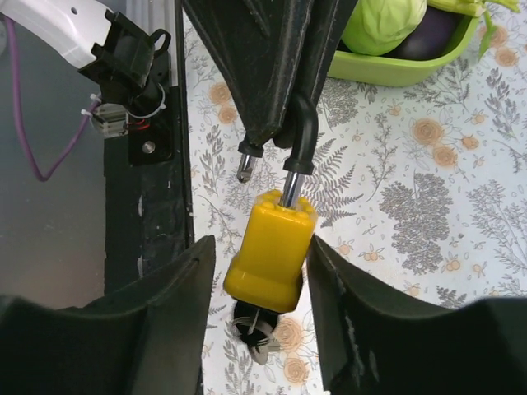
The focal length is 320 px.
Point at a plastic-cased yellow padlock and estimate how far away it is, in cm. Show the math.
Pixel: (264, 275)
Edges: (256, 305), (288, 208)
Size in pixels = sqrt((288 - 256)^2 + (305 - 208)^2) = 102 px
Physical size: about 3.6 cm
Depth = focal length * physical size / size in pixels = 320 * 3.6 / 102 = 11.3 cm
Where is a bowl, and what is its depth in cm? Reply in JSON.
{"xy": [377, 70], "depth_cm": 40.8}
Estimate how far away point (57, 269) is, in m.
0.46
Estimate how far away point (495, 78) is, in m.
0.44
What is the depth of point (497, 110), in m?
0.43
